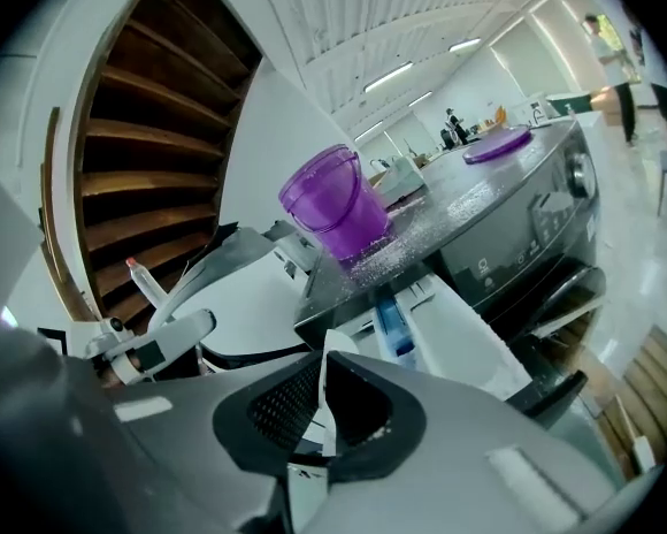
**Question:** Compute the depth of the thin white strip at (x=323, y=398) in camera coordinates. (in mm) Format: JSON
**Answer:** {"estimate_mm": 93}

**Question:** How far away does pixel (x=429, y=182) sit from the point where this was shot, in mm? Format: JSON
**Answer:** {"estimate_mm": 354}

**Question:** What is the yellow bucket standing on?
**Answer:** The bucket is purple; it's on the washing machine

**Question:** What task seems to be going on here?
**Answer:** Loading a washing machine's detergent drawer

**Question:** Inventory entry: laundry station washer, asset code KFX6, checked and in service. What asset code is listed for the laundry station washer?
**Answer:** KFX6

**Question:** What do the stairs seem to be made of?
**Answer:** The stairs seem to be made of wood.

